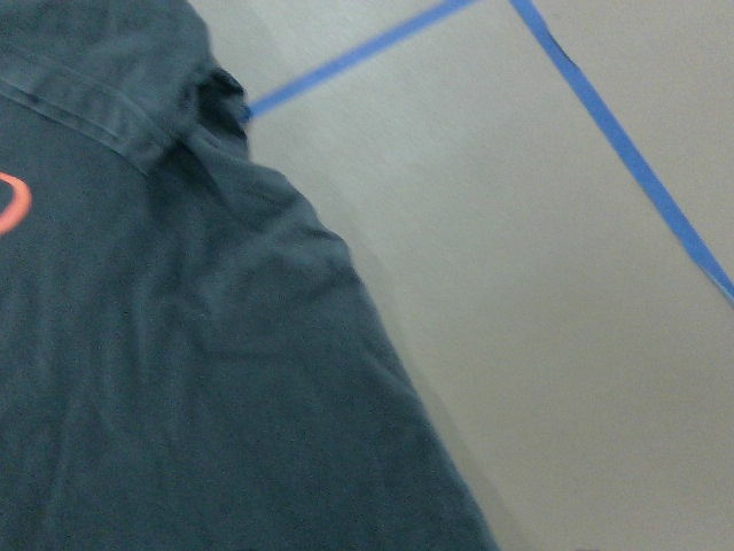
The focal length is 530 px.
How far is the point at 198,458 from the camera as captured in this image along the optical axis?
26.1 cm

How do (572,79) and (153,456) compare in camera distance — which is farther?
(572,79)

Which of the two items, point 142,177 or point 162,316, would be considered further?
point 142,177

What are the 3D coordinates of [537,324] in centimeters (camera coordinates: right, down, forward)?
(8.3, 2.5, 26.1)

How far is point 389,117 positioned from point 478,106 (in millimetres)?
49

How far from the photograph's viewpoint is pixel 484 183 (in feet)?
0.915

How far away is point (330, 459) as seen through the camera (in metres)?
0.256

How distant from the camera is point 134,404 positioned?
0.889 ft

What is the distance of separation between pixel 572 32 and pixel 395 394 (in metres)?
0.218

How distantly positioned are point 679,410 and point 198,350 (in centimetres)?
23.4

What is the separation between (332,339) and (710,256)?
0.190m

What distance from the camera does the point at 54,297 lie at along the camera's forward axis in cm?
28.8

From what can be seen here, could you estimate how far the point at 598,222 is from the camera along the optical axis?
0.268 meters

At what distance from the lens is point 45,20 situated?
314 millimetres

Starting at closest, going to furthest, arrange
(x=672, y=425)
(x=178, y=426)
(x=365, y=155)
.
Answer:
(x=672, y=425) → (x=178, y=426) → (x=365, y=155)

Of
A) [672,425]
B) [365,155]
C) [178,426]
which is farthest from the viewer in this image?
[365,155]

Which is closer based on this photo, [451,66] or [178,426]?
[178,426]

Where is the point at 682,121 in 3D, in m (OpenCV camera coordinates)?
(0.163, -0.079, 0.274)

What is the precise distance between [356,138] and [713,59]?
194 mm

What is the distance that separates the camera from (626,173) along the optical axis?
272 millimetres

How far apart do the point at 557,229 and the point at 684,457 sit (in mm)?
120

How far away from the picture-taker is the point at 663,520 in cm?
23.7

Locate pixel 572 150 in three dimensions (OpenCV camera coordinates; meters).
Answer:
(0.107, -0.064, 0.277)
